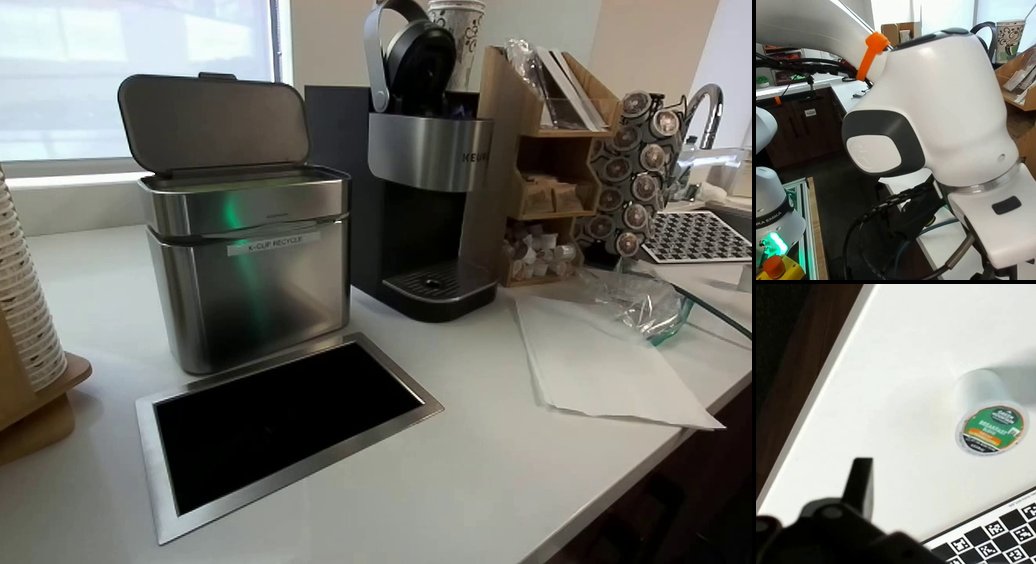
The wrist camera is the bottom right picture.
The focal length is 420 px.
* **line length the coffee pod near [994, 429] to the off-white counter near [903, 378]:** 7 centimeters.
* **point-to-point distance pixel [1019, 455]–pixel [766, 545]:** 29 centimeters.
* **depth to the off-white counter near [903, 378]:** 30 centimeters.
